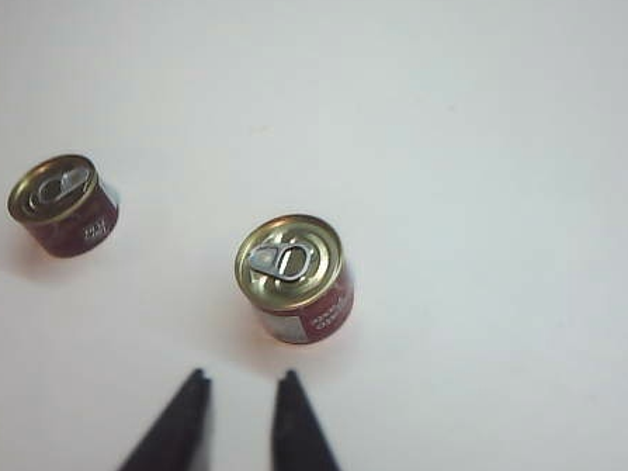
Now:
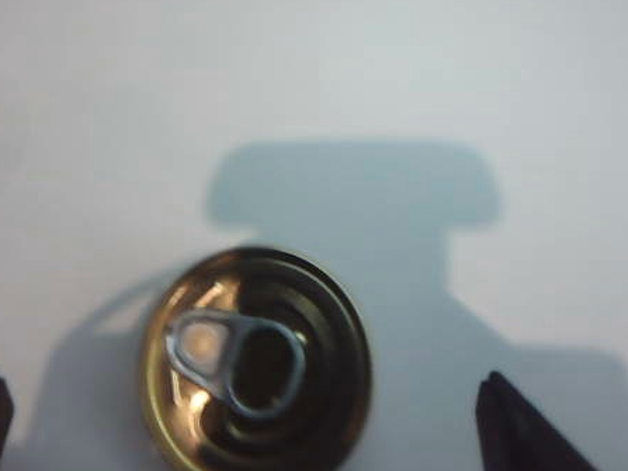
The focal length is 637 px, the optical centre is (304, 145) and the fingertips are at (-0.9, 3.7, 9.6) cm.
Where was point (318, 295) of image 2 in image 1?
[320, 234]
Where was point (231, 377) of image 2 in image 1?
[277, 266]
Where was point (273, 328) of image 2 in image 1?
[298, 246]
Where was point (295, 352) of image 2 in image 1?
[307, 253]
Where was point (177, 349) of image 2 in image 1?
[253, 260]
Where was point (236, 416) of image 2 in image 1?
[280, 282]
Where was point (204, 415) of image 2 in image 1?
[265, 284]
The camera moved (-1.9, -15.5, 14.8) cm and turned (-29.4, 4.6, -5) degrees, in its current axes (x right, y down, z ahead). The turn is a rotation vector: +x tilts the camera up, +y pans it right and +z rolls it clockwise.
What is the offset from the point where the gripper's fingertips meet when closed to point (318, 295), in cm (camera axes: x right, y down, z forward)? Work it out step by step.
In image 1: (320, 234)
Lens distortion: small
With the camera's turn undone = (320, 234) rotated by (29.4, -4.6, 5) degrees = (274, -106)
Parallax in y = -106 - 295 = -401 px
Pixels from centre = -106 - 145 = -251 px
Depth = (focal length * move down - pixels from centre * move ahead) / parallax = (637 * (-15.5) - (-251) * 14.8) / (-401) = (-9873.5 - (-3714.8)) / (-401) = -6158.7 / (-401) = 15.4 cm
Right of the camera = (x - centre x) * depth / focal length = (318 - 304) * 15.4 / 637 = 0.3 cm
Down from the camera = (y - centre y) * depth / focal length = (295 - 145) * 15.4 / 637 = 3.6 cm
Offset = (right, down, depth) - fingertips = (0.3, 3.6, 15.4) - (-0.9, 3.7, 9.6) = (1.2, -0.1, 5.8) cm
Is that point where the fingertips would close? no
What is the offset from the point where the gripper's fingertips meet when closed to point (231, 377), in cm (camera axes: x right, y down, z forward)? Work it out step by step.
In image 1: (277, 266)
Lens distortion: small
With the camera's turn undone = (277, 266) rotated by (29.4, -4.6, 5) degrees = (226, -75)
Parallax in y = -75 - 377 = -452 px
Pixels from centre = -75 - 145 = -220 px
Depth = (focal length * move down - pixels from centre * move ahead) / parallax = (637 * (-15.5) - (-220) * 14.8) / (-452) = (-9873.5 - (-3256)) / (-452) = -6617.5 / (-452) = 14.6 cm
Right of the camera = (x - centre x) * depth / focal length = (231 - 304) * 14.6 / 637 = -1.7 cm
Down from the camera = (y - centre y) * depth / focal length = (377 - 145) * 14.6 / 637 = 5.3 cm
Offset = (right, down, depth) - fingertips = (-1.7, 5.3, 14.6) - (-0.9, 3.7, 9.6) = (-0.8, 1.6, 5.0) cm
Is that point where the fingertips would close? no
